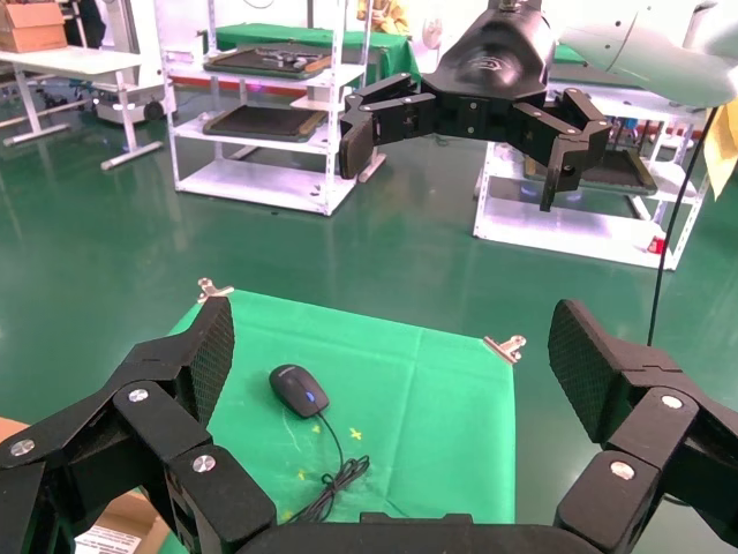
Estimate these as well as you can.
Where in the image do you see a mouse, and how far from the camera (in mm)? column 300, row 388, 760 mm
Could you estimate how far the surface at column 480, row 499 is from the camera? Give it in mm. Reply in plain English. The surface at column 480, row 499 sits about 657 mm away.
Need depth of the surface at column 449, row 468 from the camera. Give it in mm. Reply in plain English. Around 695 mm.
